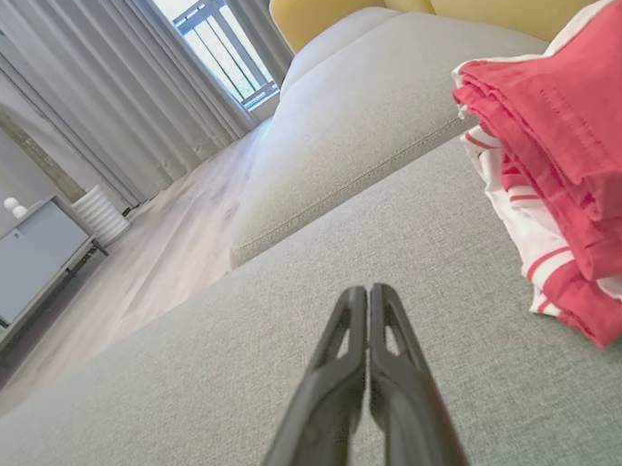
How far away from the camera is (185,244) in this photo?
2.202 m

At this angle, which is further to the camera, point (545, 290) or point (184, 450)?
point (184, 450)

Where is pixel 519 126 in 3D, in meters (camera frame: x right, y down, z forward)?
(0.085, -0.044, 0.178)

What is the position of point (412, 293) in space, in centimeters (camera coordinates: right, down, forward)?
(5.6, 3.3, 24.1)

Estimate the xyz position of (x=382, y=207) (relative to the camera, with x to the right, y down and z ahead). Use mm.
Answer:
(58, -21, 357)

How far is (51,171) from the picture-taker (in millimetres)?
3305

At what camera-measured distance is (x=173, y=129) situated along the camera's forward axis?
382.8 centimetres

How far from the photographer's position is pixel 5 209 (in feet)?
9.954

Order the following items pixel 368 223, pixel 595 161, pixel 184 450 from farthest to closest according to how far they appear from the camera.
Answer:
pixel 368 223
pixel 184 450
pixel 595 161

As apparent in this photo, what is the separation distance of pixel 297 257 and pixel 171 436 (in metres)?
0.163

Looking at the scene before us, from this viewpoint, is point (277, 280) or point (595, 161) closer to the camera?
point (595, 161)

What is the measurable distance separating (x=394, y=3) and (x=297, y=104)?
1228mm

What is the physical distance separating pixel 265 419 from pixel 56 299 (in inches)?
122.70

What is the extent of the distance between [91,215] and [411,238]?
3.381 m

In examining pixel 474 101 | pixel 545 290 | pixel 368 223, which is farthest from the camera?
pixel 368 223

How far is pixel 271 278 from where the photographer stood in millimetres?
370

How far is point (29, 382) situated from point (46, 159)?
6.072 ft

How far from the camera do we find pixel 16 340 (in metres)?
2.676

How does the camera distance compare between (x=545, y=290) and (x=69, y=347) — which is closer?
(x=545, y=290)

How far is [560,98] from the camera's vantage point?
6.73 inches

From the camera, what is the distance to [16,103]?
362.6 cm

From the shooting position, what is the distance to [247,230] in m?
0.659

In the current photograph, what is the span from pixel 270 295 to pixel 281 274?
0.087 feet
